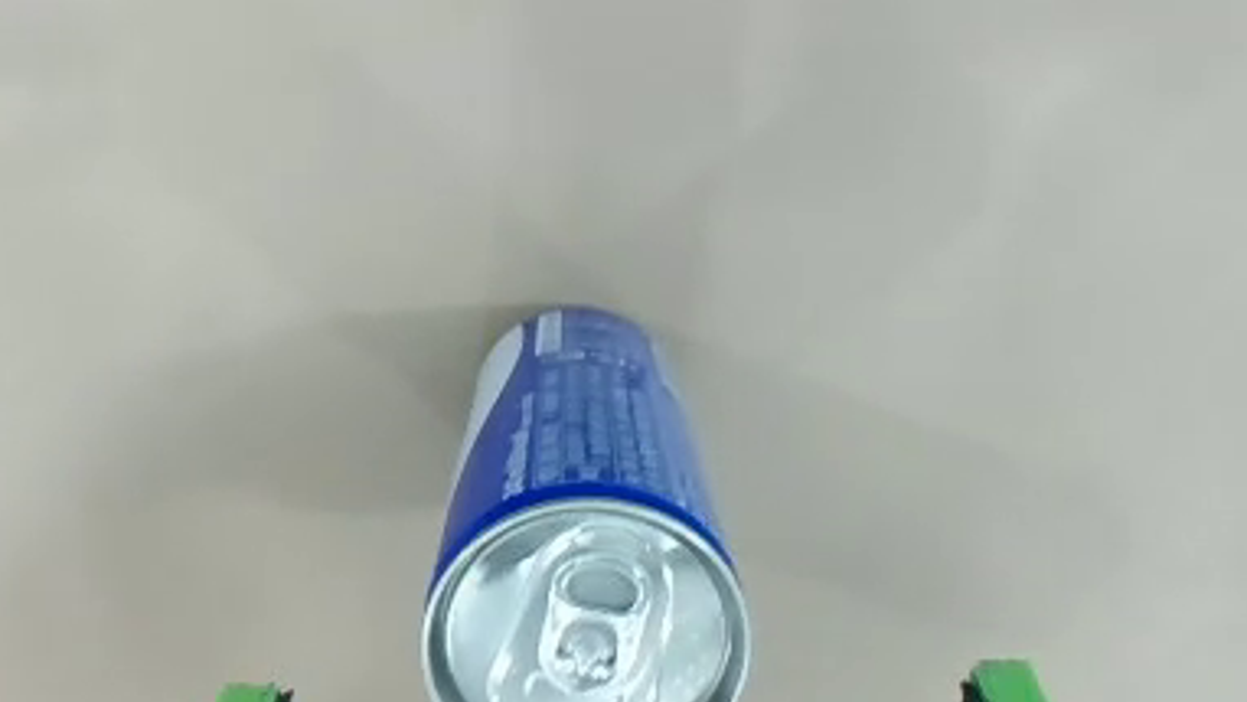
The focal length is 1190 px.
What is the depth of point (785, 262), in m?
0.300
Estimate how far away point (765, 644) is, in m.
0.330
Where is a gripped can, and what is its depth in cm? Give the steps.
Position in the image: (585, 625)
Opposite edges: (442, 548), (726, 548)
Size in the image = 726 - 442 = 284 px
Real size ≈ 4.3 cm
Distance from the camera = focal length × real size / size in the image = 1190 × 4.3 / 284 = 18.0 cm
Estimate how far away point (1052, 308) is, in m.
0.308
